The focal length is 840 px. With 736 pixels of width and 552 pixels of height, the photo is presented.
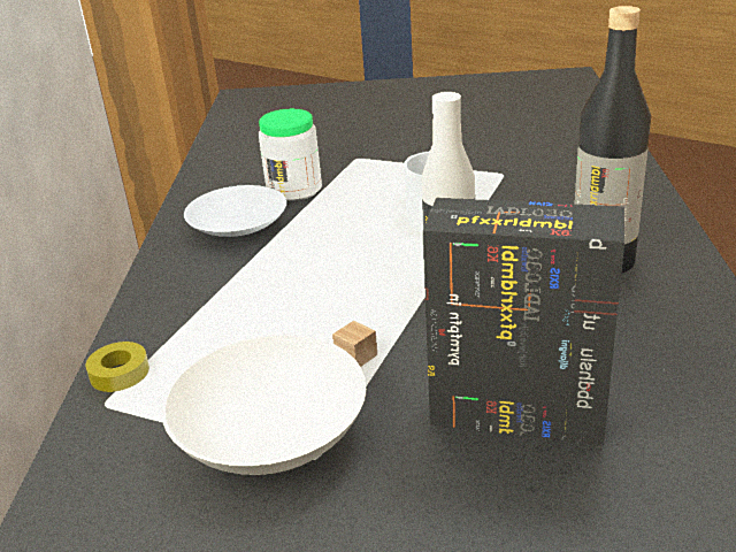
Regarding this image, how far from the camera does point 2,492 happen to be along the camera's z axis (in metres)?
1.228

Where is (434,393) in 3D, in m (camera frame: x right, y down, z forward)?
(0.061, 0.109, 0.774)

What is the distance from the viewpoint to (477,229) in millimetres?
681

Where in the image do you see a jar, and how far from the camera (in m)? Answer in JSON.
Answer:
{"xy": [290, 153], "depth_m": 1.185}

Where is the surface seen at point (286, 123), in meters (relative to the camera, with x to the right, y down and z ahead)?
(-0.114, -0.214, 1.180)

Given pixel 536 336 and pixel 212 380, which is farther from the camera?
pixel 212 380

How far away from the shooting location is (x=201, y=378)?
825 mm

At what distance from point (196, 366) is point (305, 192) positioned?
1.500 ft

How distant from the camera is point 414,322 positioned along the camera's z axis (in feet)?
3.094

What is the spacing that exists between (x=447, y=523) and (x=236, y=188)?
26.76 inches

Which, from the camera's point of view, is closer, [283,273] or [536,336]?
[536,336]

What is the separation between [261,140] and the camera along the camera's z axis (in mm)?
1195

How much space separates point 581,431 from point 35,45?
1.131 metres

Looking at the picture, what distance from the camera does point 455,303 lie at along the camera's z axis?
0.716 meters

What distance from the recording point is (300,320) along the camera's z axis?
96.2cm

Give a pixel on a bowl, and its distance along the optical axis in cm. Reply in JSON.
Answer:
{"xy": [235, 211], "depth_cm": 120.7}

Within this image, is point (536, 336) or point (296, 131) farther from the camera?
point (296, 131)

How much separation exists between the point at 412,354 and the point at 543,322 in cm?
21.7

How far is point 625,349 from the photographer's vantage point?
87.6 cm
